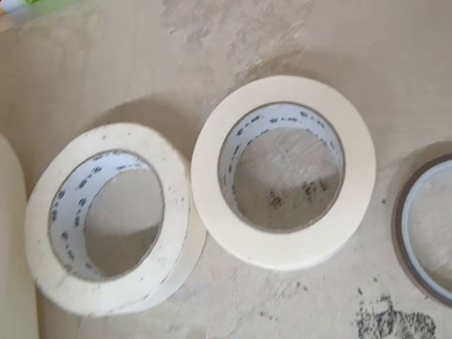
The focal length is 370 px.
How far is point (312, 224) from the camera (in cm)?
22.1
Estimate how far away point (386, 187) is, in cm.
25.6
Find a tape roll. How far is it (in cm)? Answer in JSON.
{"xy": [273, 103], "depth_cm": 24.7}
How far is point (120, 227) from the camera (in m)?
0.275
